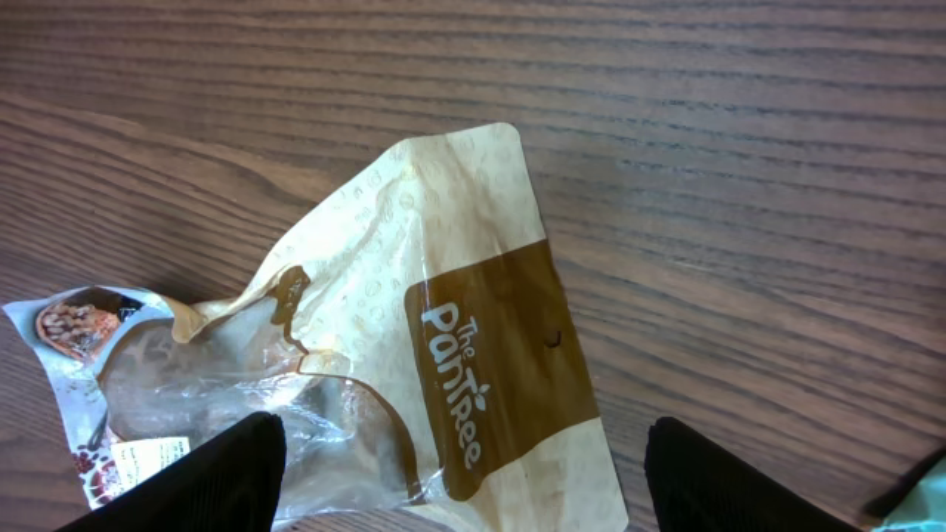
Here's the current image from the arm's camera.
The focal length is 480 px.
Q1. to reach the white label the gripper should move how much each direction in its frame
A1. 5.1 inches left, 3.1 inches down and 2.7 inches forward in the gripper frame.

